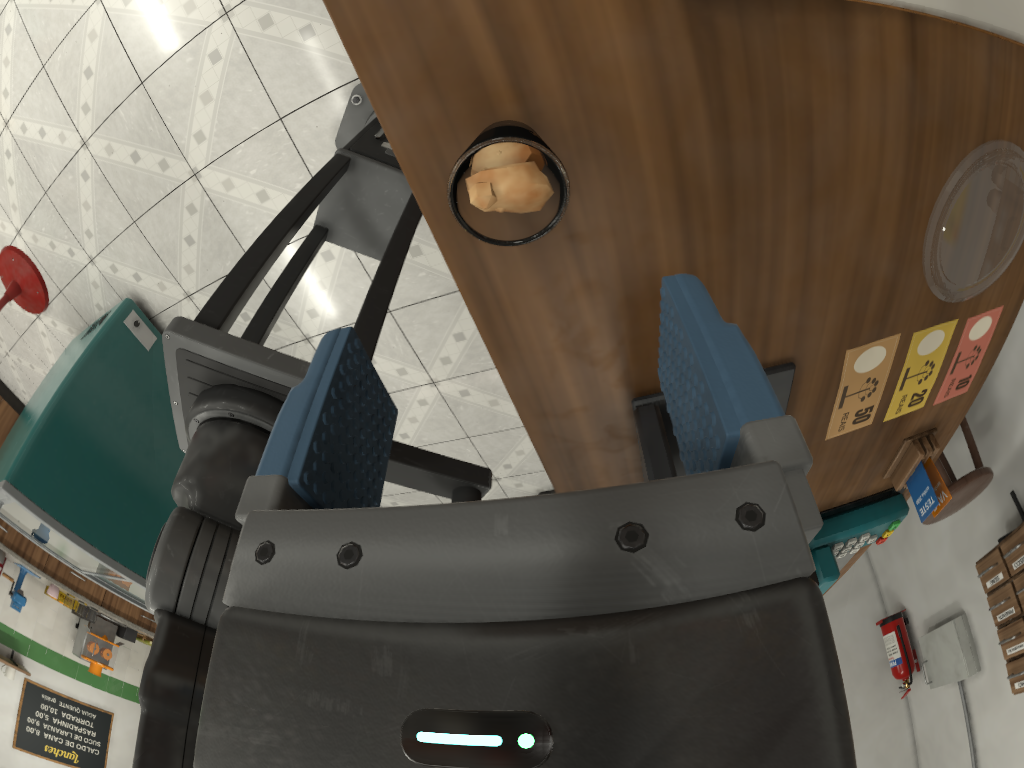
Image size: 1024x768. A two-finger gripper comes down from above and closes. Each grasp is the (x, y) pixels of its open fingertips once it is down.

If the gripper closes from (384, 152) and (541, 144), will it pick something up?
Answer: No

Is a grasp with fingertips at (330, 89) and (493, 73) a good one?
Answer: No

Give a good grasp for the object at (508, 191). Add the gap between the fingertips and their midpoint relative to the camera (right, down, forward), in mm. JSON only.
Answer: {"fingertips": [[430, 170], [585, 171]], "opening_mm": 71, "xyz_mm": [-2, -98, 192]}

